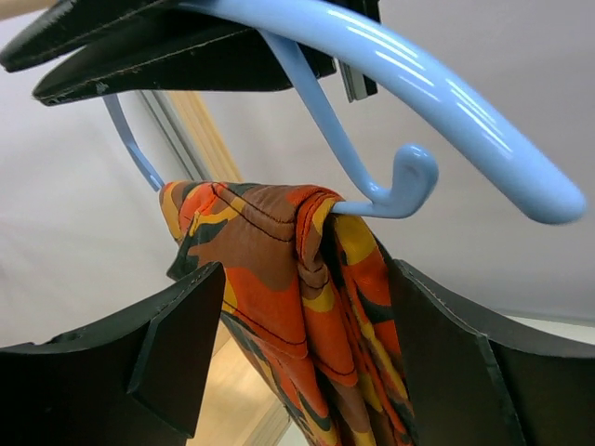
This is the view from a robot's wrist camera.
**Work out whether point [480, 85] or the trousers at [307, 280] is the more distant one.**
point [480, 85]

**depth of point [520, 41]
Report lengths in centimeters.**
35.0 centimeters

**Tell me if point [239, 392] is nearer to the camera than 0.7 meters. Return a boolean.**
true

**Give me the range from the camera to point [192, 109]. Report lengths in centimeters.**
47.2 centimeters

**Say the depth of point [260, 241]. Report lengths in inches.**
6.1 inches

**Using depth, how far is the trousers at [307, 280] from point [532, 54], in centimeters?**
35.8 centimeters

